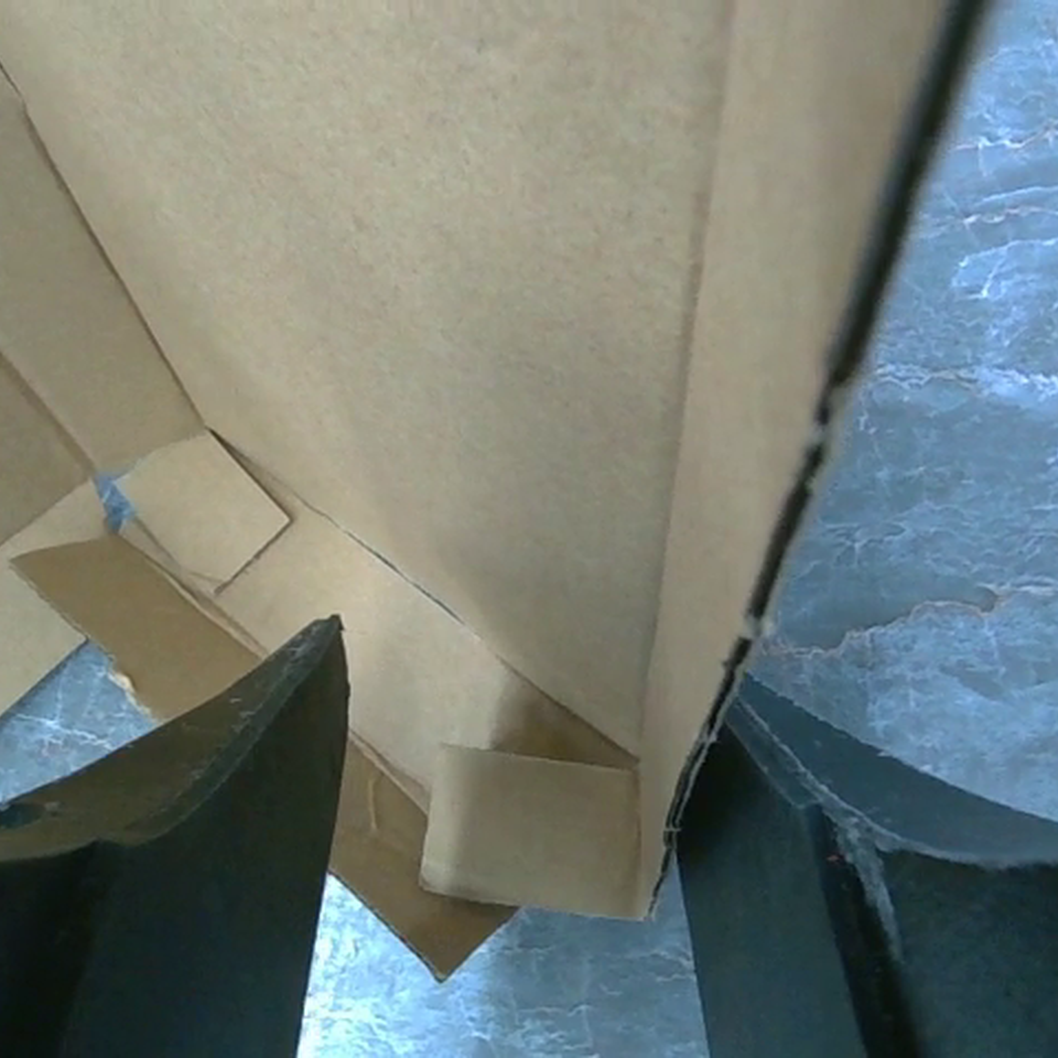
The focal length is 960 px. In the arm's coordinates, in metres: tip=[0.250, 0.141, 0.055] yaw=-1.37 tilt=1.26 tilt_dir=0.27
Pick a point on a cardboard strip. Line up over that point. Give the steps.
Cardboard strip: at (530, 843)
Where the gripper would land: (539, 686)
Offset right in the image ~ 0.002 m
Offset up in the image ~ -0.030 m
Image right, in the arm's axes = (cos(yaw), sin(yaw)) = (cos(-1.37), sin(-1.37)) = (0.199, -0.980)
Image up, in the arm's axes = (-sin(yaw), cos(yaw)) = (0.980, 0.199)
Move = offset right * image right + offset up * image up = 0.002 * (0.199, -0.980) + (-0.030) * (0.980, 0.199) = (-0.029, -0.008) m
Target = tip + move = (0.250, 0.141) + (-0.029, -0.008) = (0.221, 0.133) m
Distance to move = sqrt((-0.029)**2 + (-0.008)**2) = 0.030 m
Already lined up (within 0.02 m)? 0.030 >= 0.02, so no
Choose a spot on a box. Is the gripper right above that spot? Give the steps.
Box: at (406, 274)
Where the gripper would land: (539, 686)
Offset right in the image ~ 0.001 m
Offset up in the image ~ 0.027 m
Image right, in the arm's axes = (cos(yaw), sin(yaw)) = (cos(-1.37), sin(-1.37)) = (0.199, -0.980)
Image up, in the arm's axes = (-sin(yaw), cos(yaw)) = (0.980, 0.199)
Move = offset right * image right + offset up * image up = 0.001 * (0.199, -0.980) + 0.027 * (0.980, 0.199) = (0.027, 0.004) m
Target = tip + move = (0.250, 0.141) + (0.027, 0.004) = (0.277, 0.145) m
Distance to move = sqrt(0.027**2 + 0.004**2) = 0.027 m
Lined up (within 0.02 m)? 0.027 >= 0.02, so no
